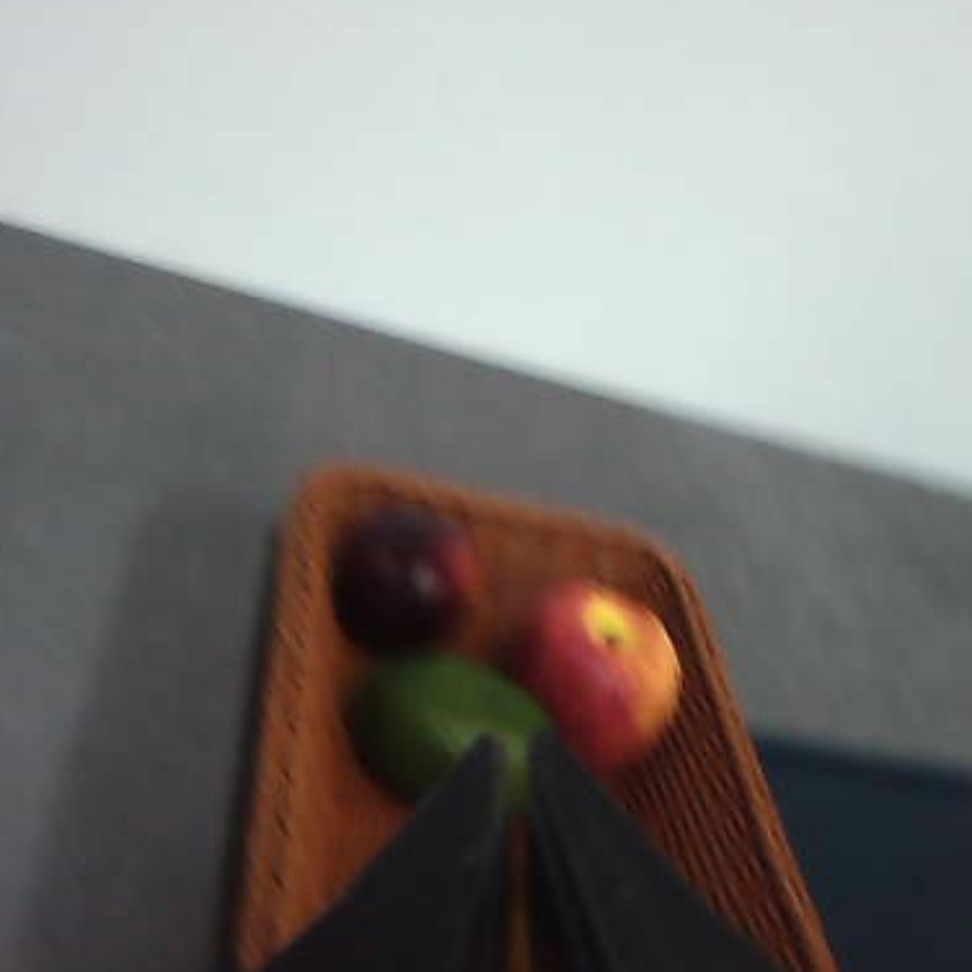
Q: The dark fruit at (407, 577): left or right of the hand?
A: Left.
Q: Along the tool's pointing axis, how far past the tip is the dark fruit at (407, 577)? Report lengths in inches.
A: 13.3 in.
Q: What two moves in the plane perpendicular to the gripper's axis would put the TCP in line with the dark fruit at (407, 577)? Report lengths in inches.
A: 1.9 in to the left, 5.4 in down.
